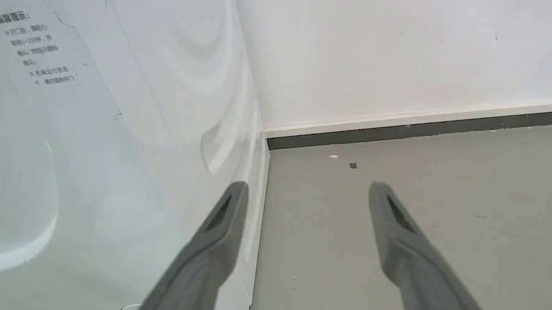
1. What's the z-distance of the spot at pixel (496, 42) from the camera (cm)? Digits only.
66.1
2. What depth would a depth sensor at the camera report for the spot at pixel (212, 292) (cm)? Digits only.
7.7
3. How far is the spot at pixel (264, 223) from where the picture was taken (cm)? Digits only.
67.5
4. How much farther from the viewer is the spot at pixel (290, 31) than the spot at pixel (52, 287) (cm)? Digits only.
28.6
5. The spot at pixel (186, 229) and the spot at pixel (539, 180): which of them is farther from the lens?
spot at pixel (539, 180)
